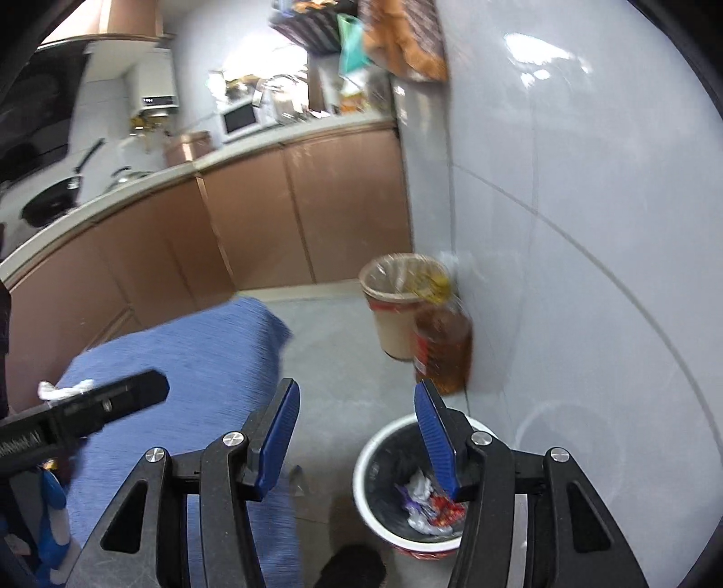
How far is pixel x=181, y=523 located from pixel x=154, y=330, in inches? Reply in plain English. ~20.7 inches
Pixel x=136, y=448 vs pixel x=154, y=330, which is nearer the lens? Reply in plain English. The closer one is pixel x=136, y=448.
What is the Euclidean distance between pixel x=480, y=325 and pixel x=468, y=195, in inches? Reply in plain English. It's about 12.1 inches.
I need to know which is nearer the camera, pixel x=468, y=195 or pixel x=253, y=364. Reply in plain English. Pixel x=253, y=364 is the nearer one.
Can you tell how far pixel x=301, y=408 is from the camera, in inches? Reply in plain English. Looks like 32.1 inches.
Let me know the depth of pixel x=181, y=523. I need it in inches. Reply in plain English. I'd say 2.0 inches.
